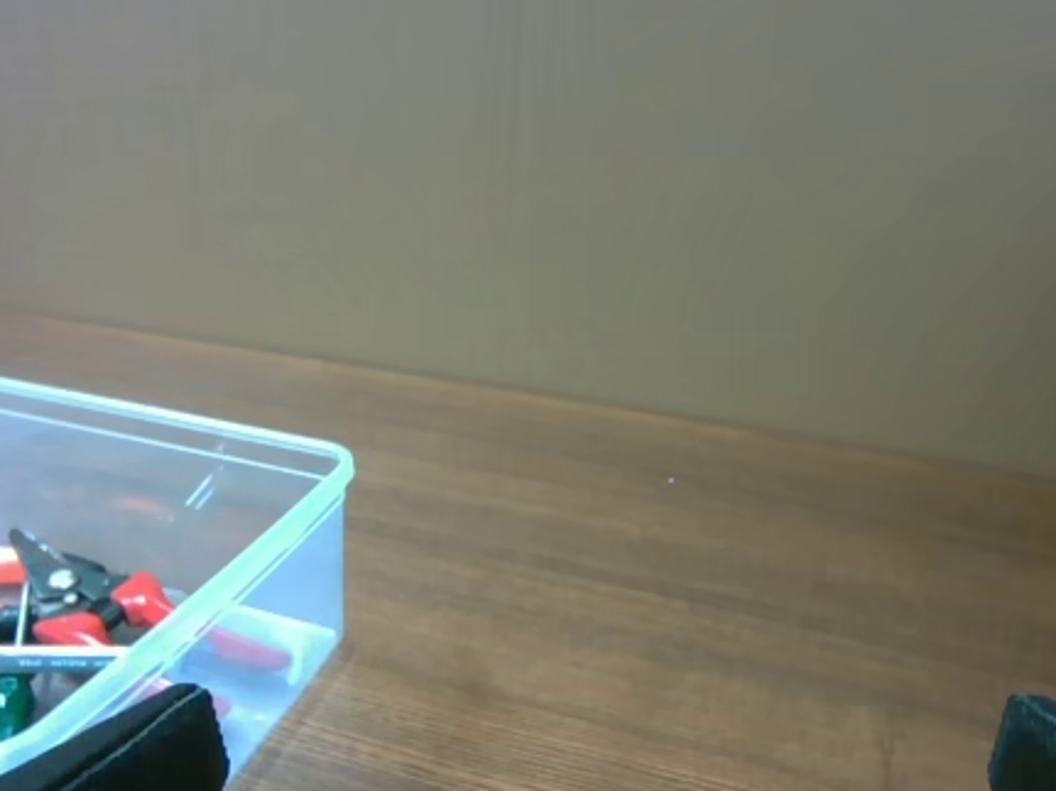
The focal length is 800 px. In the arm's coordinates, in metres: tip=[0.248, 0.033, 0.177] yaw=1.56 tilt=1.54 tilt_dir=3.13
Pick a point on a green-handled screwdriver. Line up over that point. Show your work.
Green-handled screwdriver: at (13, 701)
Spot straight below the gripper: below the image
Offset right in the image ≈ -0.219 m
Offset up in the image ≈ 0.158 m
Image right, in the arm's axes = (cos(yaw), sin(yaw)) = (cos(1.56), sin(1.56)) = (0.011, 1.000)
Image up, in the arm's axes = (-sin(yaw), cos(yaw)) = (-1.000, 0.011)
Move = offset right · image right + offset up · image up = -0.219 · (0.011, 1.000) + 0.158 · (-1.000, 0.011) = (-0.160, -0.217) m
Target = tip + move = (0.248, 0.033) + (-0.160, -0.217) = (0.088, -0.184) m
Distance to move = √((-0.160)² + (-0.217)²) = 0.270 m
Lined up already (within 0.02 m)? 0.270 ≥ 0.02, so no
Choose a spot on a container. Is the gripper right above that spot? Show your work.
Container: at (182, 498)
Spot straight below the gripper: below the image
Offset right in the image ≈ -0.192 m
Offset up in the image ≈ 0.250 m
Image right, in the arm's axes = (cos(yaw), sin(yaw)) = (cos(1.56), sin(1.56)) = (0.011, 1.000)
Image up, in the arm's axes = (-sin(yaw), cos(yaw)) = (-1.000, 0.011)
Move = offset right · image right + offset up · image up = -0.192 · (0.011, 1.000) + 0.250 · (-1.000, 0.011) = (-0.252, -0.189) m
Target = tip + move = (0.248, 0.033) + (-0.252, -0.189) = (-0.004, -0.156) m
Distance to move = √((-0.252)² + (-0.189)²) = 0.315 m
Lined up (within 0.02 m)? 0.315 ≥ 0.02, so no
